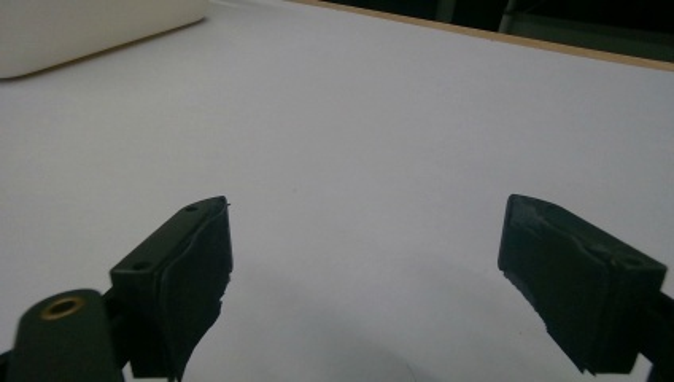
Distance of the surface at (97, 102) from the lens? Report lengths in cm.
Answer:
Approximately 26.2cm
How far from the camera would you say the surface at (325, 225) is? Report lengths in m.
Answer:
Approximately 0.172m
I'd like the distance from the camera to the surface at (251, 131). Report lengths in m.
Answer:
Approximately 0.235m
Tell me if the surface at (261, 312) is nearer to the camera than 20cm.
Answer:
Yes
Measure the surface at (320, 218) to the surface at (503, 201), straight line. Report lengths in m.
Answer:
Approximately 0.100m
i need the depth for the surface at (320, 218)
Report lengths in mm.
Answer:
Approximately 175mm
